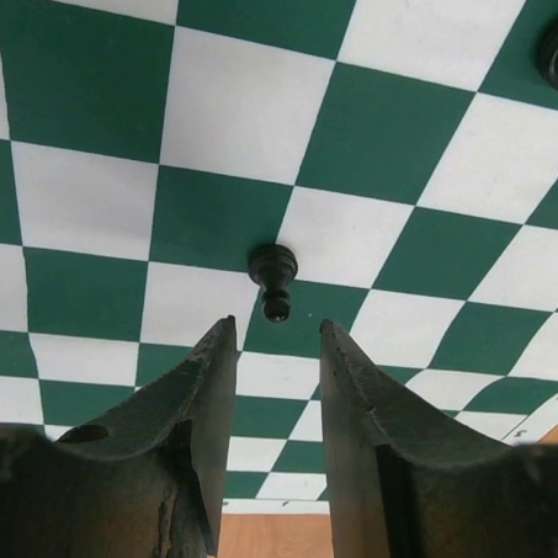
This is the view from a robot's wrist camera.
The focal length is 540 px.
Question: Which is closest to the gripper fingers — the board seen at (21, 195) or the small black plastic pawn seen at (271, 261)?
Answer: the small black plastic pawn

